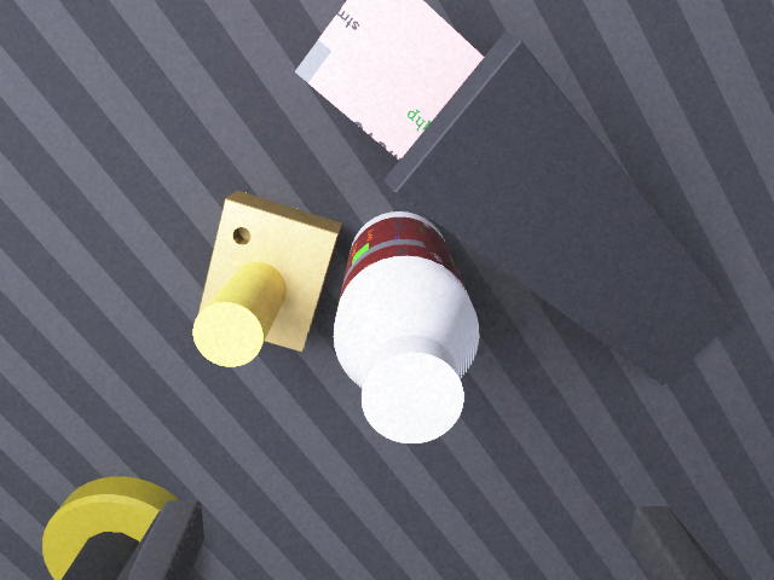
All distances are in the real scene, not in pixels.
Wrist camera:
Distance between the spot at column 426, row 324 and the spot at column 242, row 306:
3.3 inches
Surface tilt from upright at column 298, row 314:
90°
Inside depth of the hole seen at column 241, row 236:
0.5 inches
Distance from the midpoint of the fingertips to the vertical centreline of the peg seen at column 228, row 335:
2.8 inches
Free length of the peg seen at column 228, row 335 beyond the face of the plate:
2.4 inches
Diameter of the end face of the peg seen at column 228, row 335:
1.1 inches
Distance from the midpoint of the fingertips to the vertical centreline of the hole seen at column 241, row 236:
3.0 inches
